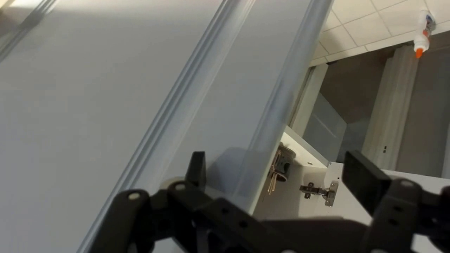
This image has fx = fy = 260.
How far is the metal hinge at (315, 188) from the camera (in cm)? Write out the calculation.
Real size ≈ 8.7 cm
Opposite edges: (301, 185), (335, 194)
Size in the image = √((335 − 301)² + (194 − 185)²) = 35 px
Depth = focal length × real size ÷ size in the image = 260 × 8.7 ÷ 35 = 64.6 cm
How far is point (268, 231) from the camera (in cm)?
7.9
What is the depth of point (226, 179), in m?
0.152
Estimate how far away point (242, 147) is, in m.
0.159
